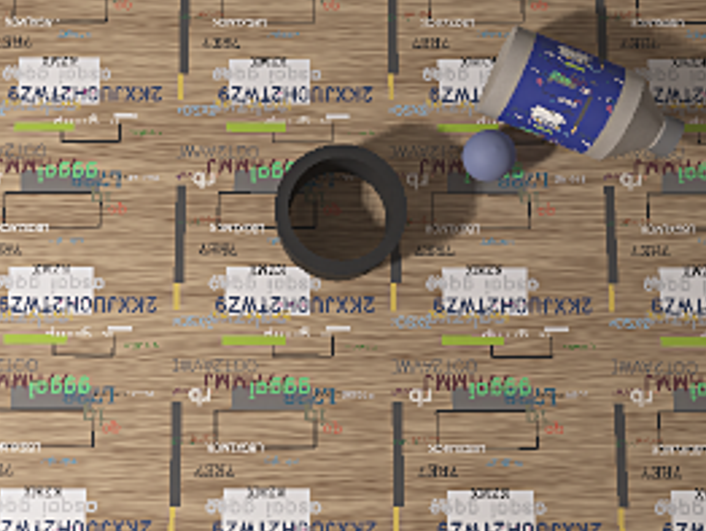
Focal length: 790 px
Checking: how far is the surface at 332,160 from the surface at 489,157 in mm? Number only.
116

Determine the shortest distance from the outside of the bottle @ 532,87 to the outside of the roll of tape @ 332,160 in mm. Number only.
83

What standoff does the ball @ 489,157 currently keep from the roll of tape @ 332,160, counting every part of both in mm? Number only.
56

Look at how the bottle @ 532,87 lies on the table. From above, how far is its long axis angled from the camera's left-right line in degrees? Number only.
22

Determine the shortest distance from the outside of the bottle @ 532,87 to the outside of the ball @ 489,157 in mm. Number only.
7

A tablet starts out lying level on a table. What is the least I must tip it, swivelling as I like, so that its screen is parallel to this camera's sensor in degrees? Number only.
8

